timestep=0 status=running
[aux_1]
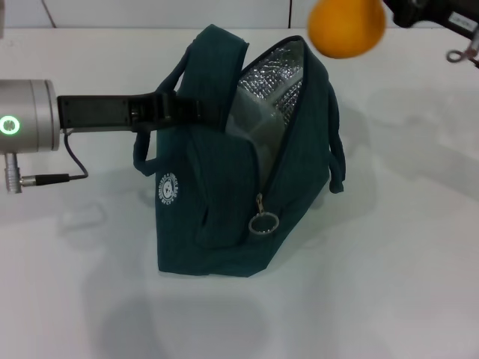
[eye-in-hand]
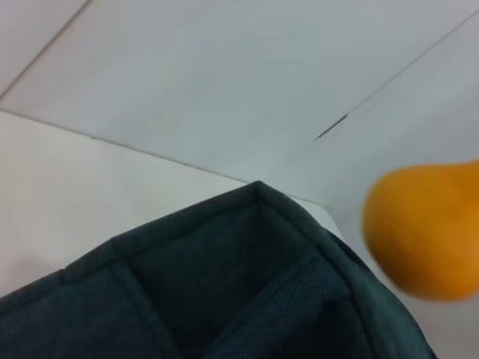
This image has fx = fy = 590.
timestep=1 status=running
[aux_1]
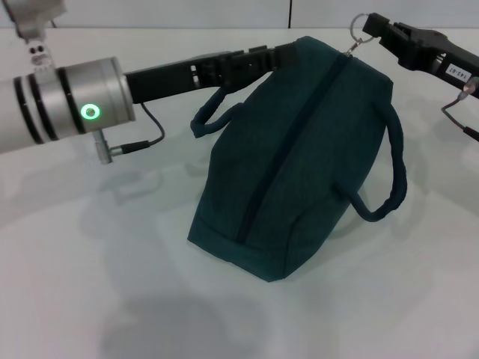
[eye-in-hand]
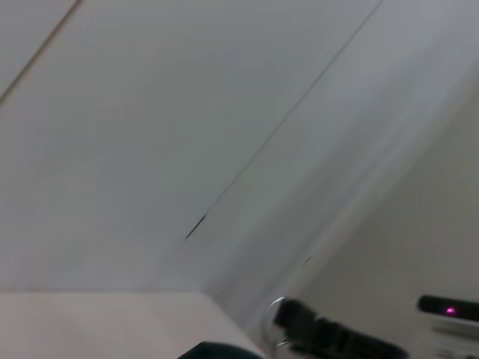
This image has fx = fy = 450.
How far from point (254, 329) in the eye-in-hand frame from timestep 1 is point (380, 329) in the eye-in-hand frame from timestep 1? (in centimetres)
48 cm
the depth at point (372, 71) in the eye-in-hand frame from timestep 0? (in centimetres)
64 cm
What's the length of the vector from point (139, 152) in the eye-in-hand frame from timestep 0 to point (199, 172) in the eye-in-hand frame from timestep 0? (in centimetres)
10 cm
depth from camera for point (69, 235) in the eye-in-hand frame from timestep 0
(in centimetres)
42 cm
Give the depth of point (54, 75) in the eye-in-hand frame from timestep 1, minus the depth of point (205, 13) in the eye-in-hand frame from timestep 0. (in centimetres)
-13 cm
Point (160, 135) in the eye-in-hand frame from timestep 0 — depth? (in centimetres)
57 cm
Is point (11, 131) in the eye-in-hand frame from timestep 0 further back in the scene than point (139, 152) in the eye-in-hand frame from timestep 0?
No
